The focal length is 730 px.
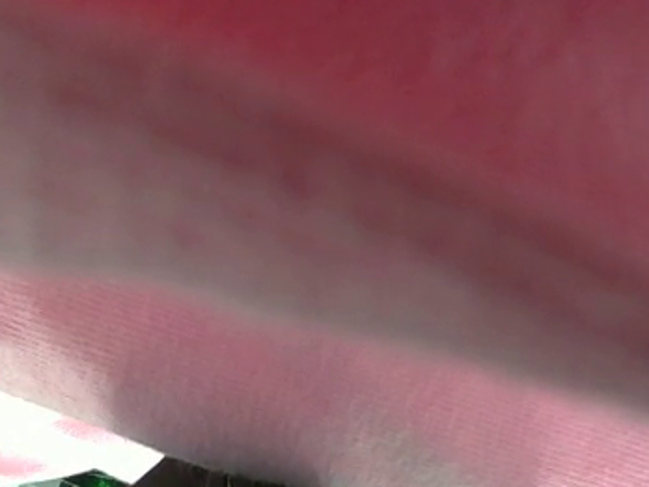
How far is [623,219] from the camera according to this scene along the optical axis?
0.077 m

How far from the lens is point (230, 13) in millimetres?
66

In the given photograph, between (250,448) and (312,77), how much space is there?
0.163 feet

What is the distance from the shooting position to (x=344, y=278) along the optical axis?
0.262ft

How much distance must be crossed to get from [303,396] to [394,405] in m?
0.011

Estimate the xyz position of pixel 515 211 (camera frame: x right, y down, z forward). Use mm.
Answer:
(19, -3, 77)

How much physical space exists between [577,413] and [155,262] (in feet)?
0.172

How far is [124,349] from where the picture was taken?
0.087 metres

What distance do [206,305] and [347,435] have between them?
0.026m

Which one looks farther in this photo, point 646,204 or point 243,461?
point 243,461

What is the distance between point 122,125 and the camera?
0.238 feet

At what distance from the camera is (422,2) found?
0.216 ft

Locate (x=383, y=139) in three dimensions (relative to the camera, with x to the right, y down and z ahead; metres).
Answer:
(0.006, -0.010, 0.073)

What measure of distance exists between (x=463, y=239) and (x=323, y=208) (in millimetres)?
15

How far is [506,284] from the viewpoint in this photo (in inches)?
3.17

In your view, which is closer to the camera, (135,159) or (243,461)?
(135,159)

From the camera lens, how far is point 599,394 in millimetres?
87

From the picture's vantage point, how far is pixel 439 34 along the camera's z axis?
2.66 inches

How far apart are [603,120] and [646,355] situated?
1.13 inches

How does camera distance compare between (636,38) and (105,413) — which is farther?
(105,413)

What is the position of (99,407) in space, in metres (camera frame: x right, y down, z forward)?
(-0.029, 0.021, 0.091)
